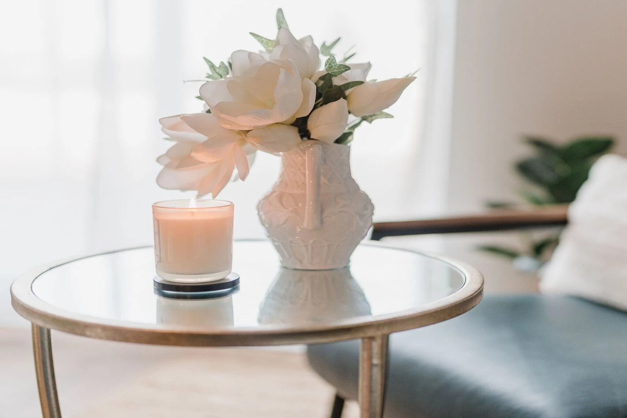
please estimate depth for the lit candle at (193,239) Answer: 126.3 cm
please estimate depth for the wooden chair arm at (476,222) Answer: 182.8 cm
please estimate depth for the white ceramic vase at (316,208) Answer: 133.9 cm
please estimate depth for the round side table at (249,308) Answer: 122.8 cm
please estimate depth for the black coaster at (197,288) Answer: 127.4 cm
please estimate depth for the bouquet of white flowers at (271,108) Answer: 128.7 cm
